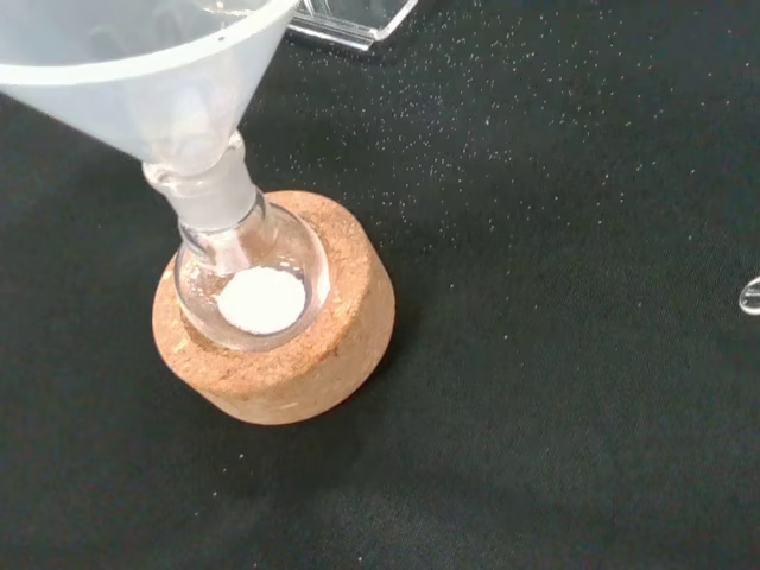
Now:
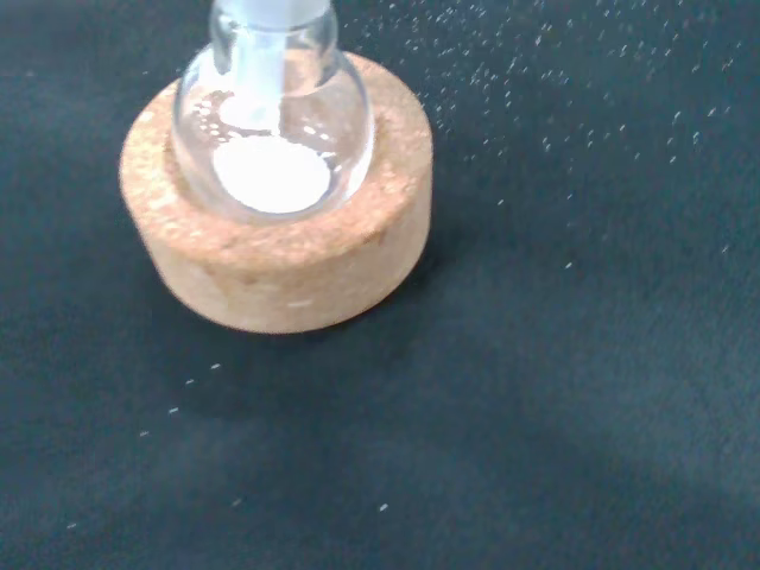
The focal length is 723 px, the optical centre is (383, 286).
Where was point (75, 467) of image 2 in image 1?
[153, 542]
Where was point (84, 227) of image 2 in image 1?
[148, 352]
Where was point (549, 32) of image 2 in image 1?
[497, 110]
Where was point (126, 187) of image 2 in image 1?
[156, 336]
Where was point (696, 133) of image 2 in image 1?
[621, 192]
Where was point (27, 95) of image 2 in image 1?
[102, 245]
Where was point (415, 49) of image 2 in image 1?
[383, 149]
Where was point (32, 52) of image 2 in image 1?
[102, 206]
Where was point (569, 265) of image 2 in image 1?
[506, 337]
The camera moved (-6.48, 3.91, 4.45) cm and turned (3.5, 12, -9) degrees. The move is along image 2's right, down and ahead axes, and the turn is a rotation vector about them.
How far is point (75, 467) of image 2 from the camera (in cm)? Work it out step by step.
Match in image 1: (153, 542)
Lens distortion: small
Without the rotation = (153, 542) rotated by (-3.5, -12, 9) degrees = (-84, 565)
Disparity in x = -84 - 75 = -159 px
Pixels from centre = -84 - 383 = -467 px
Depth = (focal length × move right - pixels from centre × move ahead) / disparity = (723 × (-6.48) - (-467) × 4.45) / (-159) = (-4685.04 - (-2078.15)) / (-159) = -2606.89 / (-159) = 16.4 cm
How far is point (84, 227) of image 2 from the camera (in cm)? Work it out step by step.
Match in image 1: (148, 352)
Lens distortion: small
Without the rotation = (148, 352) rotated by (-3.5, -12, 9) degrees = (-48, 351)
Disparity in x = -48 - 84 = -132 px
Pixels from centre = -48 - 383 = -431 px
Depth = (focal length × move right - pixels from centre × move ahead) / disparity = (723 × (-6.48) - (-431) × 4.45) / (-132) = (-4685.04 - (-1917.95)) / (-132) = -2767.09 / (-132) = 21.0 cm
